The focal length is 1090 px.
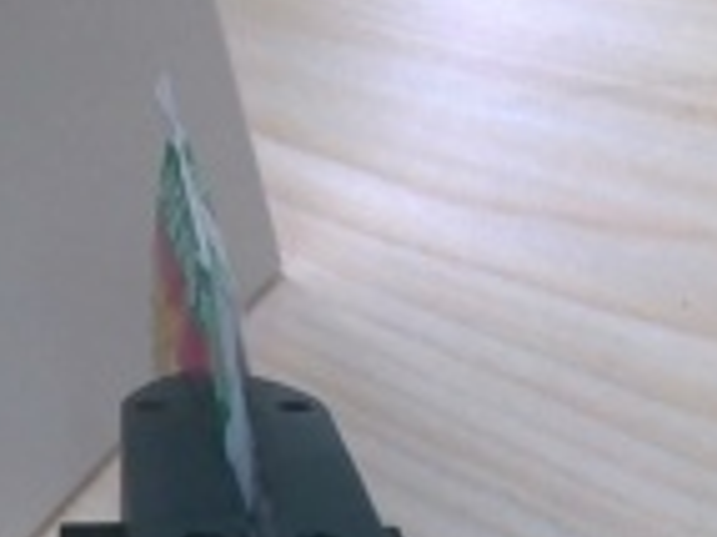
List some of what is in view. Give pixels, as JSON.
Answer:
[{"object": "thin sachet", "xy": [198, 288]}]

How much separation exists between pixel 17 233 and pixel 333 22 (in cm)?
13.2

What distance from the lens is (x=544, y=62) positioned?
243 mm

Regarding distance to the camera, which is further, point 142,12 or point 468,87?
point 468,87

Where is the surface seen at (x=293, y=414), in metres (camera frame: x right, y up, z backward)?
(-0.006, -0.014, -0.105)

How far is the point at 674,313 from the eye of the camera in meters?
0.19

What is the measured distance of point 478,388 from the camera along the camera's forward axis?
0.617 ft

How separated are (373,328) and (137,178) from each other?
0.05 m

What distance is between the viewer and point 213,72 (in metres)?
0.18

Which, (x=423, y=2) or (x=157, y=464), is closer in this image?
(x=157, y=464)

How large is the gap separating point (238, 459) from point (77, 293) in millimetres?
83

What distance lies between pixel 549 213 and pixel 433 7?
0.07m

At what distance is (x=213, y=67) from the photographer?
176 mm

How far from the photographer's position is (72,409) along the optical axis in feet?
0.57

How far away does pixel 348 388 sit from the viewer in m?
0.19

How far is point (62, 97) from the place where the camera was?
0.497 ft

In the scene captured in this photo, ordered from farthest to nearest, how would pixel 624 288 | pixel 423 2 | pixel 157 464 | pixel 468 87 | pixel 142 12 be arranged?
pixel 423 2, pixel 468 87, pixel 624 288, pixel 142 12, pixel 157 464

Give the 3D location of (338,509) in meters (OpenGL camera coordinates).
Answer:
(-0.002, -0.019, -0.084)
